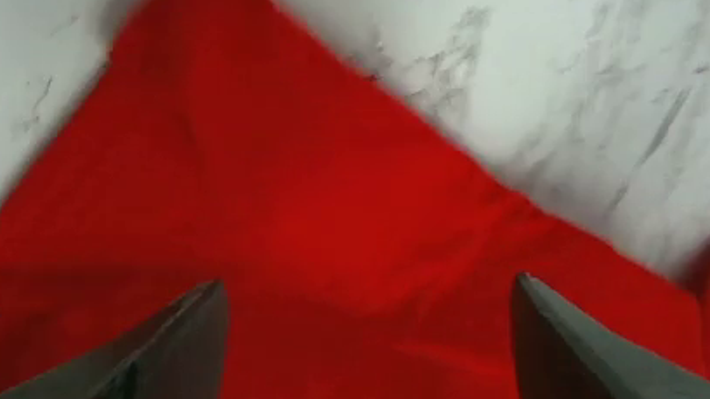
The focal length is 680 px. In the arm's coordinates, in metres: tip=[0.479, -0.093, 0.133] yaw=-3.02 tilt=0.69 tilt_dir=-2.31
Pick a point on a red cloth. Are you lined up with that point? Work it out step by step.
Red cloth: pixel (330, 313)
Spot straight below the gripper: (208, 154)
Offset right in the image: about 0.044 m
Offset up in the image: about -0.081 m
Image right, in the arm's axes = (cos(yaw), sin(yaw)) = (cos(-3.02), sin(-3.02)) = (-0.993, -0.121)
Image up, in the arm's axes = (-sin(yaw), cos(yaw)) = (0.121, -0.993)
Move = offset right * image right + offset up * image up = 0.044 * (-0.993, -0.121) + (-0.081) * (0.121, -0.993) = (-0.053, 0.075) m
New position = tip + move = (0.479, -0.093) + (-0.053, 0.075) = (0.426, -0.018) m
Length of the move = sqrt((-0.053)^2 + 0.075^2) = 0.092 m
Lined up (within 0.02 m)? 0.092 >= 0.02, so no
